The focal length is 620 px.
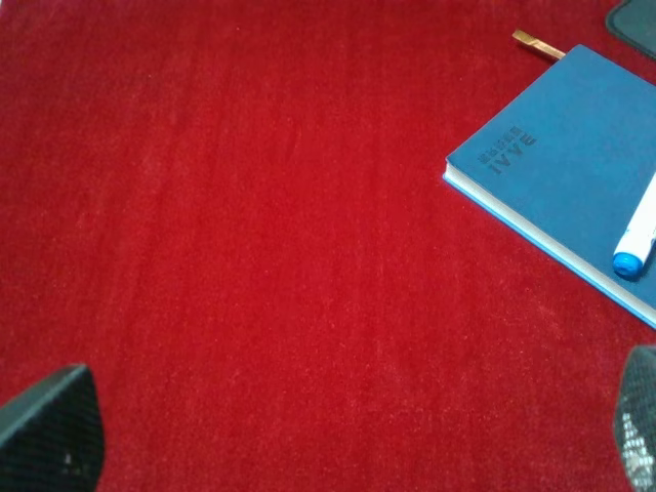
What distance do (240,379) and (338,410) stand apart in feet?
0.19

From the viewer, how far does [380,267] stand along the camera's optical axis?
385 mm

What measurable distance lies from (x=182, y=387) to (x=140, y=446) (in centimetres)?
25.2

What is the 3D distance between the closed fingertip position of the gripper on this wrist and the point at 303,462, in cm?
22.0

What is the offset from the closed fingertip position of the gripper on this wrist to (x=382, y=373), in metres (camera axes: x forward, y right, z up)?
(0.227, 0.024, -0.039)

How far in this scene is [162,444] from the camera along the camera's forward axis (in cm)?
11.8

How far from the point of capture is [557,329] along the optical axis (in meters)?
0.36

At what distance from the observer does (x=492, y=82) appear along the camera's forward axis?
1.510 feet

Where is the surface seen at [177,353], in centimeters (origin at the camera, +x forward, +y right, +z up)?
(36.0, -9.0, -5.9)

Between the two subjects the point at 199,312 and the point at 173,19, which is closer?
the point at 199,312

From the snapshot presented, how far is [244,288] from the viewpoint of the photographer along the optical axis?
380mm

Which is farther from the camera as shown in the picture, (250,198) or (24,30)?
(24,30)

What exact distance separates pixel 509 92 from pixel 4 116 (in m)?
0.37

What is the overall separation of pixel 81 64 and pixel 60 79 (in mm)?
20

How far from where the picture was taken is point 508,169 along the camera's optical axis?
39.7 cm

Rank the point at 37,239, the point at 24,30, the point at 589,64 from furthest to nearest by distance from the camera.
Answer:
the point at 24,30 → the point at 589,64 → the point at 37,239

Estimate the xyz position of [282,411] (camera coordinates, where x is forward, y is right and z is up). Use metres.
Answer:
(0.341, -0.028, -0.088)

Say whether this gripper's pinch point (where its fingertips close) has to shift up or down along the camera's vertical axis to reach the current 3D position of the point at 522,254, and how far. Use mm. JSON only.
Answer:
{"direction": "up", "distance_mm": 27}

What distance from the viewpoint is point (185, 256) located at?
392 mm

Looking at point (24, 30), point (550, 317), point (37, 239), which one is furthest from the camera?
point (24, 30)

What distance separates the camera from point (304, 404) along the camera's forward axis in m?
0.34

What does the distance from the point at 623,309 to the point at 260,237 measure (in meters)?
0.22

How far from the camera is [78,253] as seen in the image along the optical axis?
395mm

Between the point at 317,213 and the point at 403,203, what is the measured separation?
0.06 metres

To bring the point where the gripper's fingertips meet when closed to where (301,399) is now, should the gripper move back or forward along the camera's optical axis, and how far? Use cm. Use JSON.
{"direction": "forward", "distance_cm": 22.0}

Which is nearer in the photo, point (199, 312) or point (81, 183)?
point (199, 312)

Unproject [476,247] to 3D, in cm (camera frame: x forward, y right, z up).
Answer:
(39.0, 8.9, 0.2)
